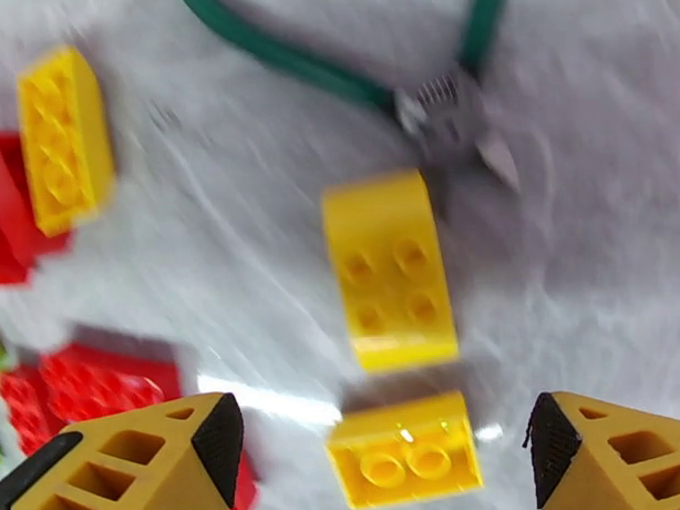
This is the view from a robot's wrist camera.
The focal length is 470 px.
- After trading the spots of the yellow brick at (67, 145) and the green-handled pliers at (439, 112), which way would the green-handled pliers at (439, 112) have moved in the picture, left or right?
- Left
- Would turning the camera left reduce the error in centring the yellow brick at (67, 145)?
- Yes
